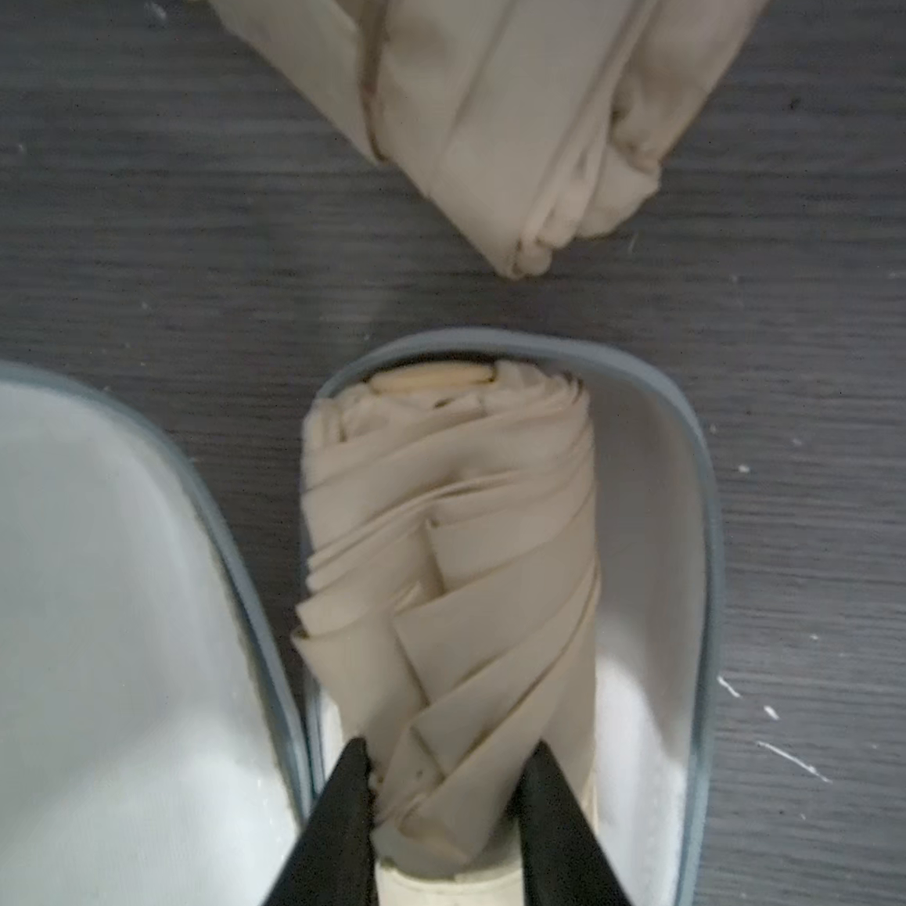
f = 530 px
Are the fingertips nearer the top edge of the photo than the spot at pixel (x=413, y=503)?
No.

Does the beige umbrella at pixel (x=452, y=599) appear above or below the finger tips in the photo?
In the photo, the beige umbrella at pixel (x=452, y=599) is above the finger tips.

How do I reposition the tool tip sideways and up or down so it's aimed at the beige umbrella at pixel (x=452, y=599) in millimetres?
Go 3 millimeters to the left and 36 millimeters up.

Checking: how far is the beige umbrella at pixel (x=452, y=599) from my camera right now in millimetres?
About 78 millimeters from the camera.

